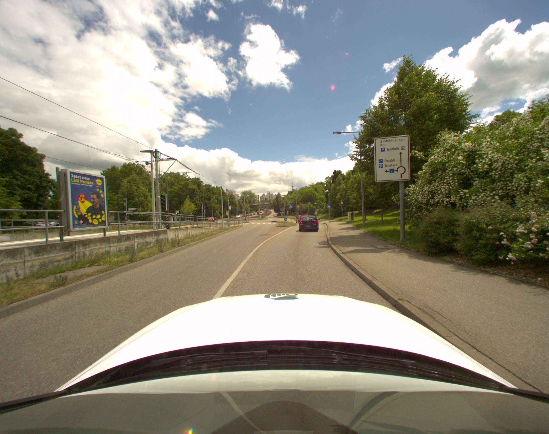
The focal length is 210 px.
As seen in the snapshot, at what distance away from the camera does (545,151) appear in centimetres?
490

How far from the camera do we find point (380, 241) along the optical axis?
9.61 metres

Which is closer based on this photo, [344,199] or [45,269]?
[45,269]

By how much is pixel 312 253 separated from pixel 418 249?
3.70 meters

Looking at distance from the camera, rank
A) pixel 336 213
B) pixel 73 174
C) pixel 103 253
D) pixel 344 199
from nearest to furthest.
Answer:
pixel 73 174 → pixel 103 253 → pixel 344 199 → pixel 336 213

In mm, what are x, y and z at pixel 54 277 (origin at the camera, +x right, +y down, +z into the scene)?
(-5511, 1505, 5069)

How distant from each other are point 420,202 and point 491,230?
3.19m

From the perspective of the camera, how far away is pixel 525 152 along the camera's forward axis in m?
6.22

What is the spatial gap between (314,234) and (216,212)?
63.9 m

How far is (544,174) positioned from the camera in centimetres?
551

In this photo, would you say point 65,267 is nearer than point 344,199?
Yes

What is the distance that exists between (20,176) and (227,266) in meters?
31.9

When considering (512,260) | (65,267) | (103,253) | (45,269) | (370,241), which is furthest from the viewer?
(370,241)

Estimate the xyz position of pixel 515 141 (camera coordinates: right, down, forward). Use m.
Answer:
(7.35, -2.27, 6.37)

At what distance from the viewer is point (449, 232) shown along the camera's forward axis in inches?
231

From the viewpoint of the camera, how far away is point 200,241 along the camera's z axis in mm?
11880

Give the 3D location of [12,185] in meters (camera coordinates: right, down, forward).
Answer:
(-28.20, -3.12, 21.77)

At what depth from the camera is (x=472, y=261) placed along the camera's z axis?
5103 millimetres

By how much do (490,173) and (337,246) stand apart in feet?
17.4

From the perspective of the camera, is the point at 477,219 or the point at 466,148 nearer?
the point at 477,219

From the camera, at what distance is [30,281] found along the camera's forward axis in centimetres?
467

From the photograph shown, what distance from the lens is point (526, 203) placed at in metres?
5.39

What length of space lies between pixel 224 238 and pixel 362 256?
9.43 m
